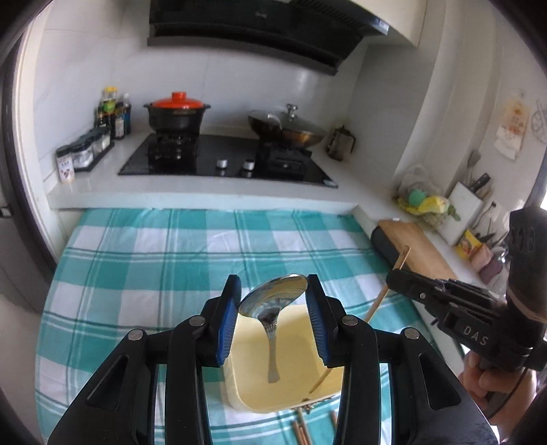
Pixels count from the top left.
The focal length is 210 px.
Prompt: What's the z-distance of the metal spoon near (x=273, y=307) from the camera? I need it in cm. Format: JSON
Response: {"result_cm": 11.8}

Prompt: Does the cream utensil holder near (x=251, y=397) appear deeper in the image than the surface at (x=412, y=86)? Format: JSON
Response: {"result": false}

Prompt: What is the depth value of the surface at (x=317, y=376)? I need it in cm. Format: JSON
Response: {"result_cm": 27.2}

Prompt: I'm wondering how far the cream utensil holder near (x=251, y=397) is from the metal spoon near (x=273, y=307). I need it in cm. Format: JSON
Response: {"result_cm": 23.8}

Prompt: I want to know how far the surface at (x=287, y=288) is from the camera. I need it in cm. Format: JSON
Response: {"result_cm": 11.9}

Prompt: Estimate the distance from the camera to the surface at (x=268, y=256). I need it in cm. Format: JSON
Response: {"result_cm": 47.9}

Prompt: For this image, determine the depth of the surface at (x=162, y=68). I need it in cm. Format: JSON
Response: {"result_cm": 65.2}

